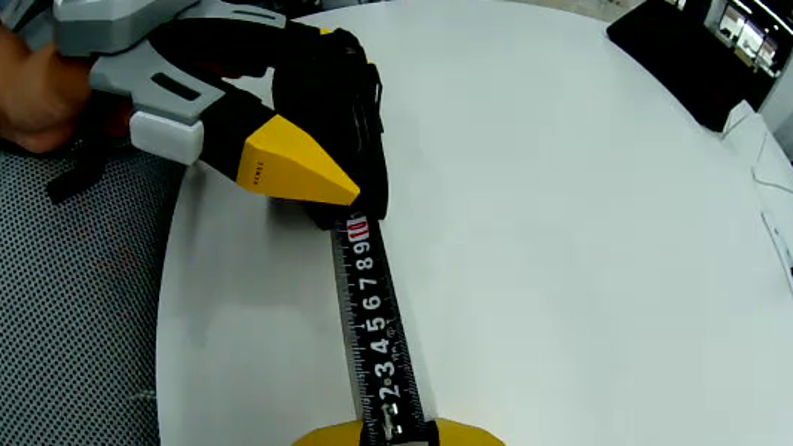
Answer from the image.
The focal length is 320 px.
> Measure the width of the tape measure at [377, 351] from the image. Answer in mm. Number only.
23
